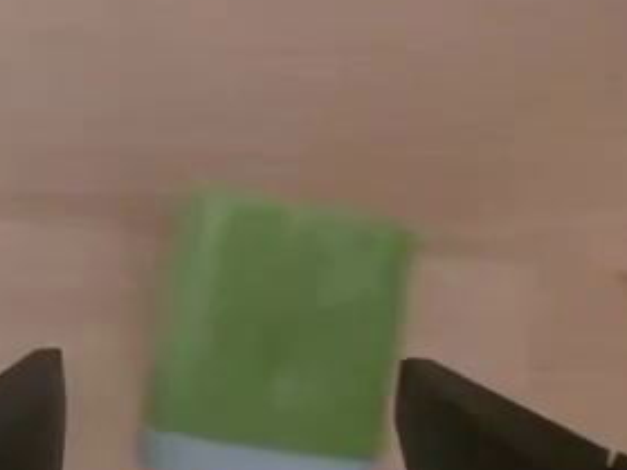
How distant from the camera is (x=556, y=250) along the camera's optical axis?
14.6 cm

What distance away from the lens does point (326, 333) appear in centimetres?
10.6

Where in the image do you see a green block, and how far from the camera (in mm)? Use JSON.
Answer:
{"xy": [275, 333], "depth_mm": 104}

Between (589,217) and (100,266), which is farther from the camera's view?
(589,217)

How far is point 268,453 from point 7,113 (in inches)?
2.75

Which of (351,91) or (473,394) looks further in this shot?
(351,91)

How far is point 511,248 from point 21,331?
9.0cm

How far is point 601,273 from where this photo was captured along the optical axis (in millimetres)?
148

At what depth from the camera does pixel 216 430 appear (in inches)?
3.97

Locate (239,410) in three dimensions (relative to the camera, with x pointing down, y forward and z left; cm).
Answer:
(2.5, 10.2, 1.1)

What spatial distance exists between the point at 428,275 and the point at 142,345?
54mm

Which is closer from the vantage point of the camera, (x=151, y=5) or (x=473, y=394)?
(x=473, y=394)

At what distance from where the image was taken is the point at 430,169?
0.454ft

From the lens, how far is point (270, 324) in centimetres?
10.4

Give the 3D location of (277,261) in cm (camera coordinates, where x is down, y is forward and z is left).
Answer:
(0.4, 10.4, 0.5)

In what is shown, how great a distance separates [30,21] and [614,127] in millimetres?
108

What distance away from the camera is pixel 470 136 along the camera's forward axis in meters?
0.140

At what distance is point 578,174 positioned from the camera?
0.481 feet
